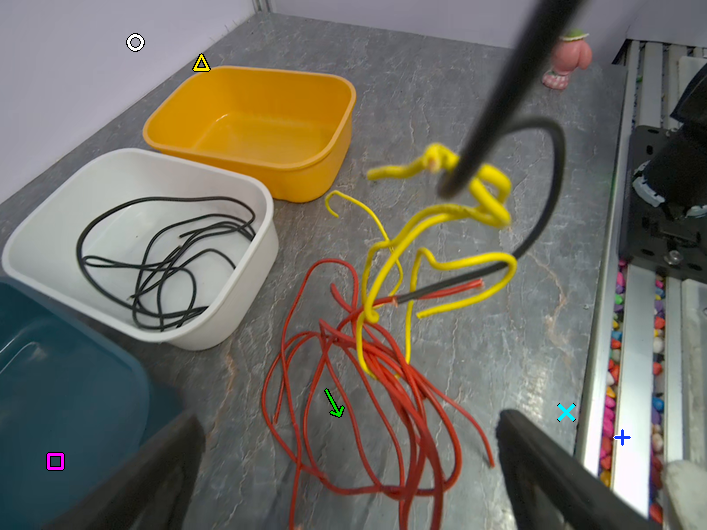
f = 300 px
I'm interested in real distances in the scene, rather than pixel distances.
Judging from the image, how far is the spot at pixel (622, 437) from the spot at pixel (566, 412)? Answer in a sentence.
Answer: distance from the spot at pixel (622, 437) to the spot at pixel (566, 412) is roughly 1.5 inches
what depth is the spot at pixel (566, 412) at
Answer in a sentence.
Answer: The depth of the spot at pixel (566, 412) is 9.3 inches.
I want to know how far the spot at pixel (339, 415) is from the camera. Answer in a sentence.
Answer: In this image, the depth of the spot at pixel (339, 415) is roughly 9.6 inches.
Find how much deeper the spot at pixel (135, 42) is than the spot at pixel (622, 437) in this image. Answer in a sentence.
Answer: The spot at pixel (135, 42) is more remote from the camera than the spot at pixel (622, 437) by 10.9 inches.
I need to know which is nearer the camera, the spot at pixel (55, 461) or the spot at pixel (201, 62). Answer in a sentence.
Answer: Of the spot at pixel (201, 62) and the spot at pixel (55, 461), the one nearer the lens is the spot at pixel (55, 461).
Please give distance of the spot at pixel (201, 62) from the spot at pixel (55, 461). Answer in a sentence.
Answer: The segment joining the spot at pixel (201, 62) and the spot at pixel (55, 461) has a length of 24.1 inches.
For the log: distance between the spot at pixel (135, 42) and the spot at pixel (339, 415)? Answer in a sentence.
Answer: From the spot at pixel (135, 42) to the spot at pixel (339, 415) it is 26.1 inches.
